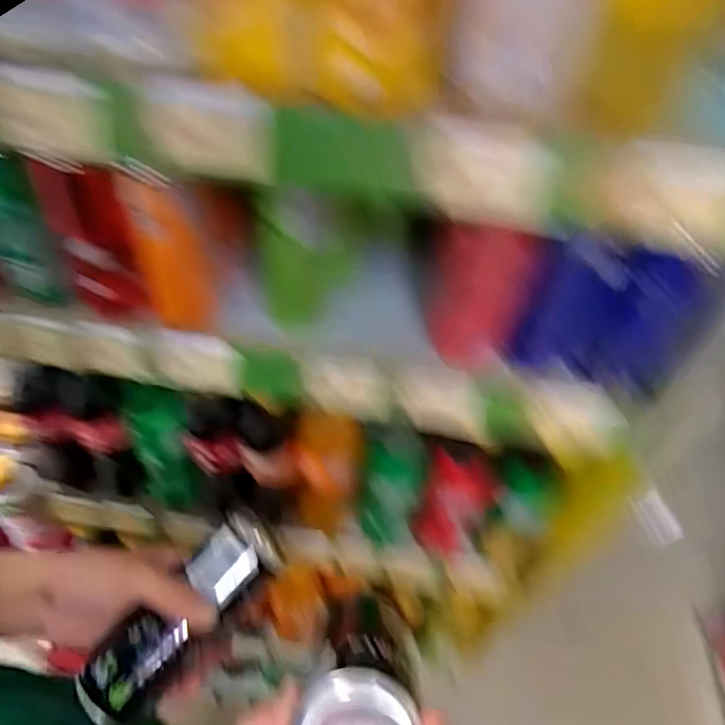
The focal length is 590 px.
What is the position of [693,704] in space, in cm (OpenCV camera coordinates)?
(61.3, 63.5, 109.1)

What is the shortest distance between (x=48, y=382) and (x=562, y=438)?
501 millimetres

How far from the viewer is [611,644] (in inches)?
46.57

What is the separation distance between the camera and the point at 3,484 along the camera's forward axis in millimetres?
715

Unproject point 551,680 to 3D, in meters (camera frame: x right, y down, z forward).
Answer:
(0.378, 0.636, 1.167)

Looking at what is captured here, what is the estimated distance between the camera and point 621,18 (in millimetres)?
305

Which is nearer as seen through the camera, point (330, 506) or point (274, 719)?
point (274, 719)

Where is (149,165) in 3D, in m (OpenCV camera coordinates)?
(-0.133, -0.122, 0.366)

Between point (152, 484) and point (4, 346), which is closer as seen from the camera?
point (4, 346)

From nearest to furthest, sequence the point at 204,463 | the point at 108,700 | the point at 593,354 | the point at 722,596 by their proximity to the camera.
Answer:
the point at 108,700 → the point at 593,354 → the point at 204,463 → the point at 722,596

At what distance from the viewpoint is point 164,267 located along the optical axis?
45.2 cm

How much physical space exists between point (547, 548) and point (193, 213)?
1.702 feet

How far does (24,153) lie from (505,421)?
1.286ft

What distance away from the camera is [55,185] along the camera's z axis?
0.40 metres

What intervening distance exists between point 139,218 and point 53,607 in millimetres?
270

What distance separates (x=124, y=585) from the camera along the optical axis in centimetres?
36.9

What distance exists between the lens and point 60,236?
429 millimetres

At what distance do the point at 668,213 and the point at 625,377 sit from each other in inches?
5.75

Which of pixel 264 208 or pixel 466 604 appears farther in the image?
pixel 466 604

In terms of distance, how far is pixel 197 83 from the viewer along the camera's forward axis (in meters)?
0.34

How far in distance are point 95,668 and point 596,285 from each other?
41.0 cm

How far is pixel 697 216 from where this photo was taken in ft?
1.15

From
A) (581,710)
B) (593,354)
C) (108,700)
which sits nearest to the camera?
(108,700)
